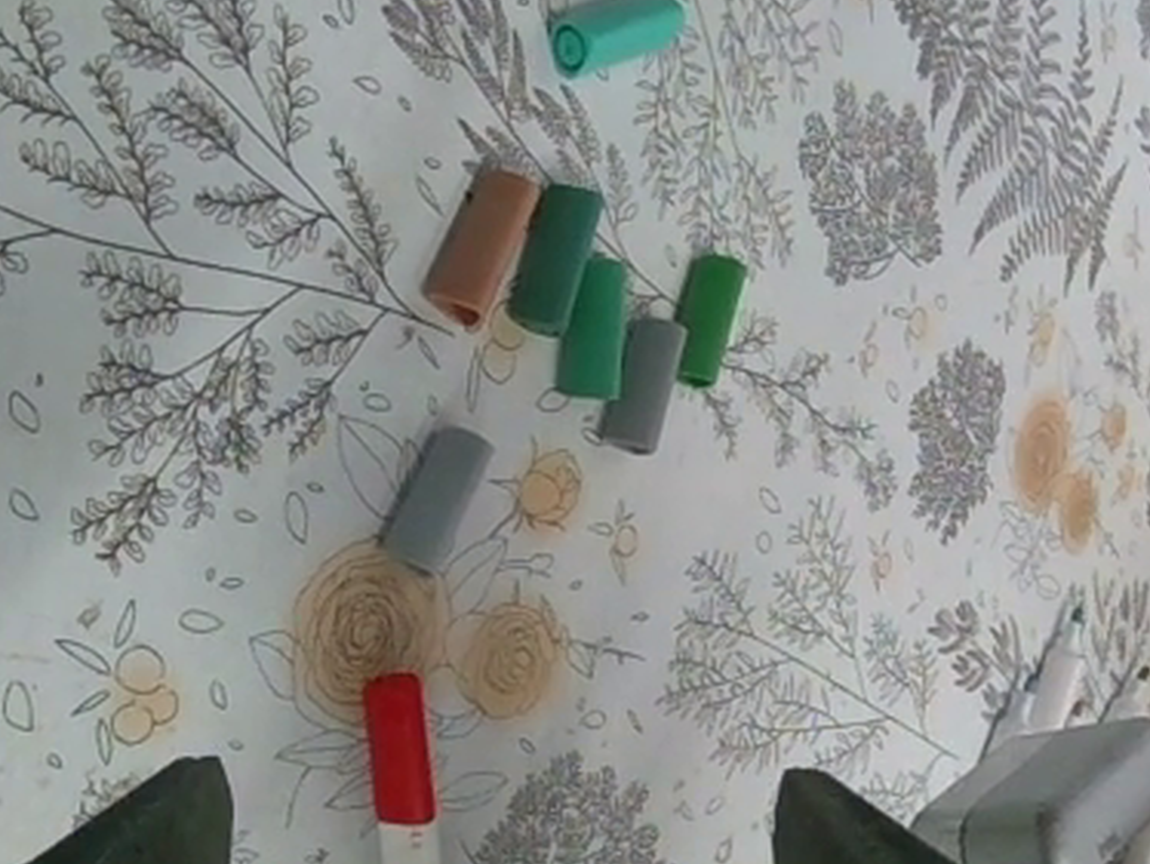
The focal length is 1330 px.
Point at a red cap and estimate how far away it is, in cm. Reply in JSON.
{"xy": [401, 730], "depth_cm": 27.3}
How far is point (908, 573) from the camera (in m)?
0.414
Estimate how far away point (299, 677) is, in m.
0.262
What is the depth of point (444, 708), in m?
0.289
